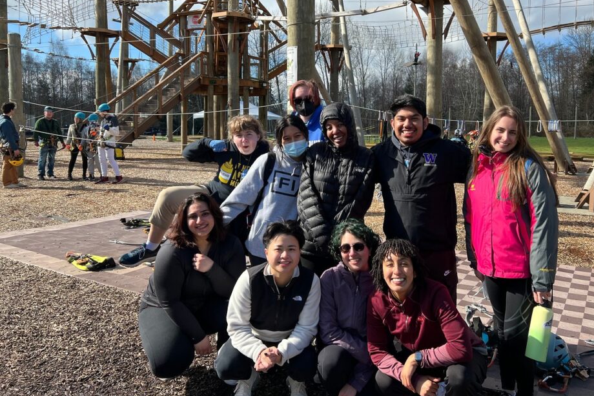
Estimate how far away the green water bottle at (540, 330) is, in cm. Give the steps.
Edge pixels: (544, 304), (536, 361)
Real size ≈ 29.2 cm
Size in the image = sqrt((544 - 536)^2 + (361 - 304)^2) = 58 px
Focal length ≈ 470 px
Depth = focal length * real size / size in the image = 470 * 29.2 / 58 = 236.6 cm
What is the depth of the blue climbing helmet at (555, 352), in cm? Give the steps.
Edge pixels: (559, 336), (543, 370)
Real size ≈ 23.1 cm
Size in the image = sqrt((559 - 543)^2 + (370 - 336)^2) = 38 px
Depth = focal length * real size / size in the image = 470 * 23.1 / 38 = 285.7 cm
